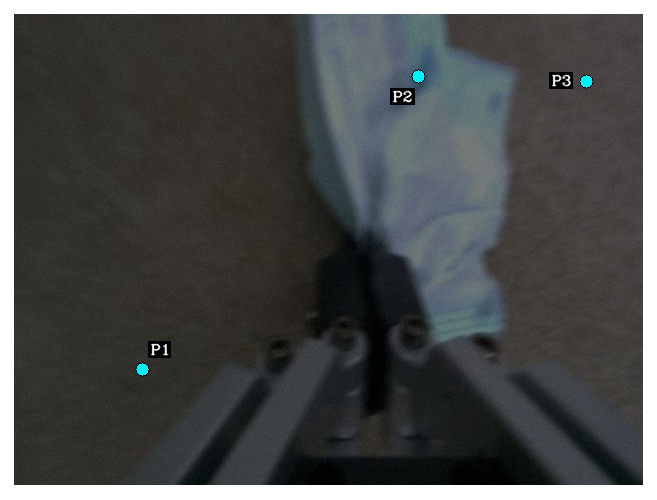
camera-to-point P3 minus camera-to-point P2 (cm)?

about 3.3cm

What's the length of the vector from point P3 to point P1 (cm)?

about 22.3cm

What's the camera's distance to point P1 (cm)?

about 9.7cm

